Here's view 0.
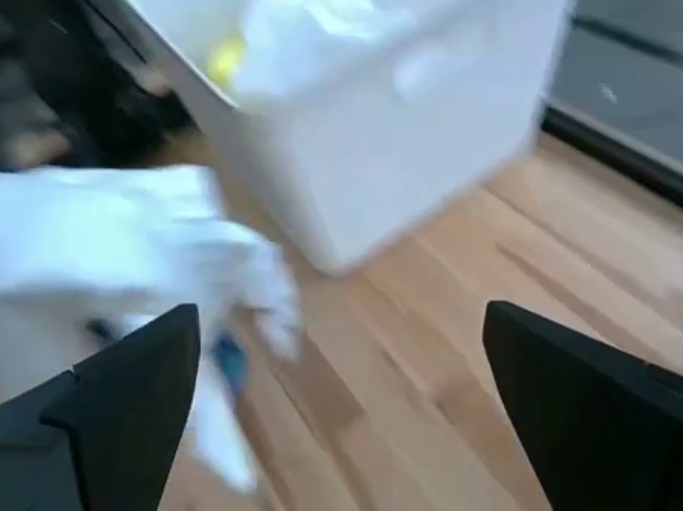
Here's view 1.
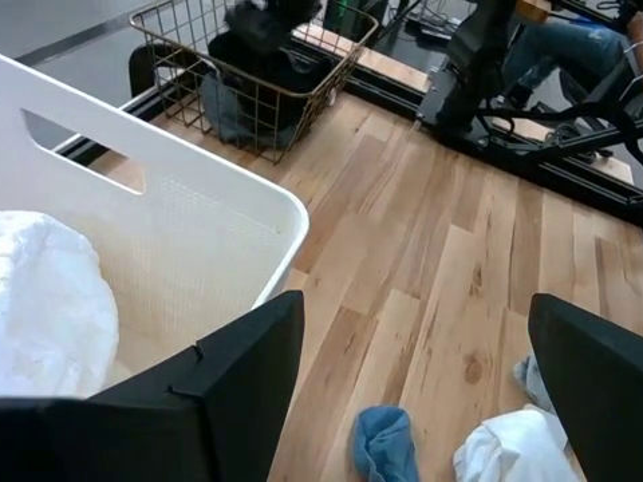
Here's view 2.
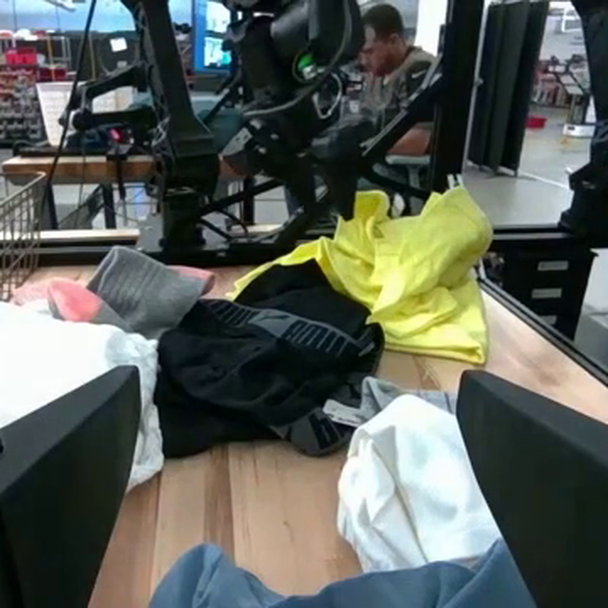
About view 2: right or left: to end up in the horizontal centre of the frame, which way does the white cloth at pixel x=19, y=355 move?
right
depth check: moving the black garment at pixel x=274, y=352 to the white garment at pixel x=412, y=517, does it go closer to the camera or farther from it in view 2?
closer
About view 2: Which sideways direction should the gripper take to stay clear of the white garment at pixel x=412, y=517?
left
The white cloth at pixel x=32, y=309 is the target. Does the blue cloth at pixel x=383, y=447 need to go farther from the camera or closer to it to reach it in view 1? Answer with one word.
closer
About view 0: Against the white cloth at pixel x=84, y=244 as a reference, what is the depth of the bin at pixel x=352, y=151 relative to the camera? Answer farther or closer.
farther
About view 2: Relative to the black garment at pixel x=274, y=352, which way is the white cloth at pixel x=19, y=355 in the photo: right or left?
left
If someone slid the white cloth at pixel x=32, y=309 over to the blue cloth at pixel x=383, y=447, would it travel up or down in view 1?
down
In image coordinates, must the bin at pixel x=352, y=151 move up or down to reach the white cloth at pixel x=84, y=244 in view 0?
down
